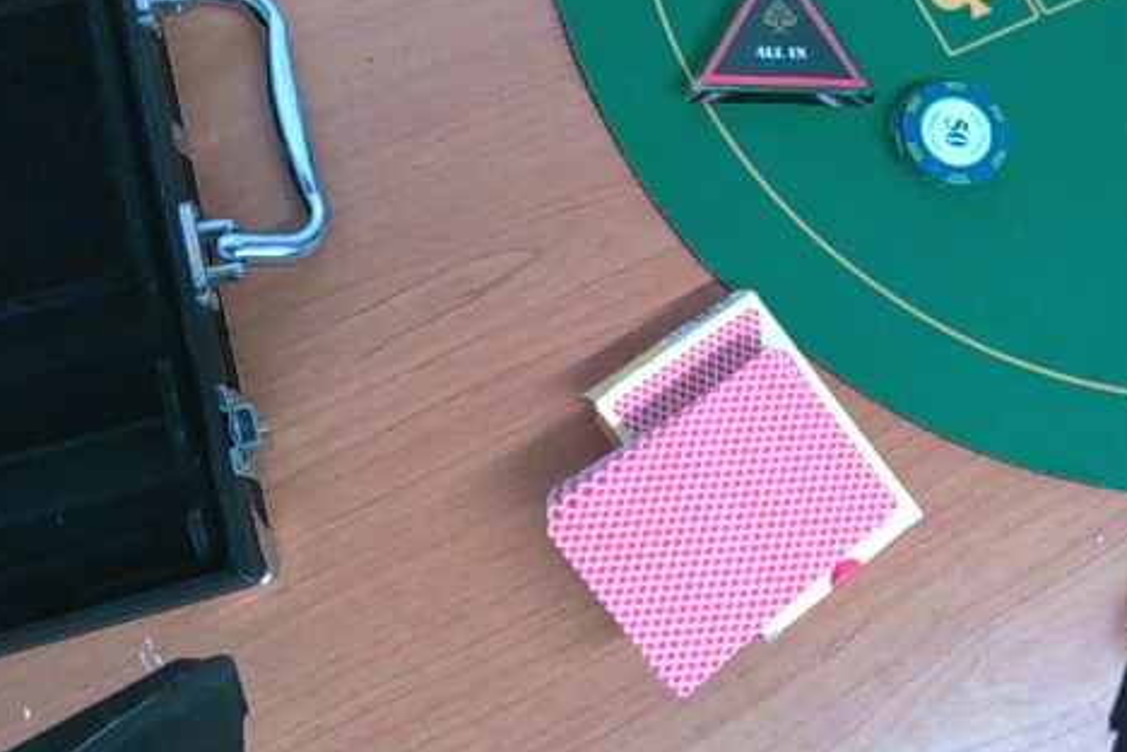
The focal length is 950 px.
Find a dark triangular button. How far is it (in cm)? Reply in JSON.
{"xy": [781, 49], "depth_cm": 33.7}
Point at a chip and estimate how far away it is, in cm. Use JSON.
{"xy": [947, 121], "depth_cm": 33.9}
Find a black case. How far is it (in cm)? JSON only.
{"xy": [85, 432], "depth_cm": 27.7}
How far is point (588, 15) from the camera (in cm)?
34.2
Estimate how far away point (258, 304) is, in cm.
31.0
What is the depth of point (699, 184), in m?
0.334
